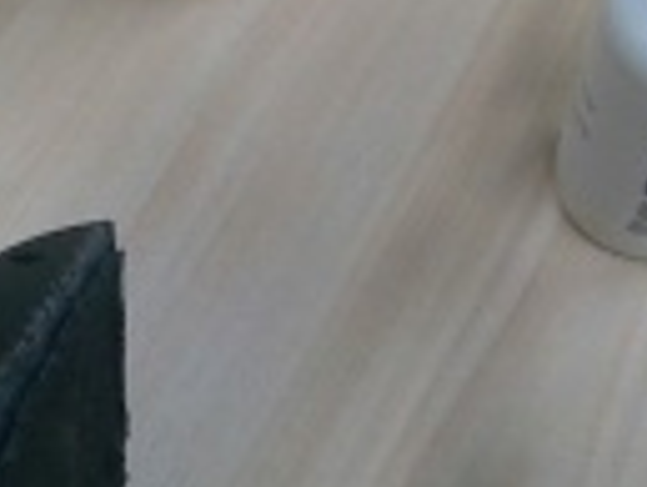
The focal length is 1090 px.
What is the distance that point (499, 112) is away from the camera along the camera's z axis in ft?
0.650

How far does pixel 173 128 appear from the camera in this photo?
7.90 inches

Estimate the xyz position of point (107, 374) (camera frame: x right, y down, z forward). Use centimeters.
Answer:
(-1.9, 1.1, 9.6)

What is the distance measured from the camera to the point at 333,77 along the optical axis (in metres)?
0.203

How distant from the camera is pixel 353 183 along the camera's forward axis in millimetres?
194

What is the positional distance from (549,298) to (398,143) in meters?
0.039

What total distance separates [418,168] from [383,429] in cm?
4.8

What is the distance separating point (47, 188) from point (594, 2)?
0.356 ft

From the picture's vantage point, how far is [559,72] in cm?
20.1

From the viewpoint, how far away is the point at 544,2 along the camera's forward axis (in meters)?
0.207

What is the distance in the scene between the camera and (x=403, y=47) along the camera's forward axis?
20.5cm

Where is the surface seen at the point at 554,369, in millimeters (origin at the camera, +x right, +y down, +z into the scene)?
(38, 20, 178)

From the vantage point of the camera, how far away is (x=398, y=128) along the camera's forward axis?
198 millimetres

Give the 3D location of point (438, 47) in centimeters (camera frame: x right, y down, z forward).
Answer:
(2.2, -3.7, 20.5)

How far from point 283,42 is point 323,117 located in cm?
1.9

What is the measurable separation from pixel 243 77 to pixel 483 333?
6.6 centimetres

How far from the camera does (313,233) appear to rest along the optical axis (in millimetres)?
190
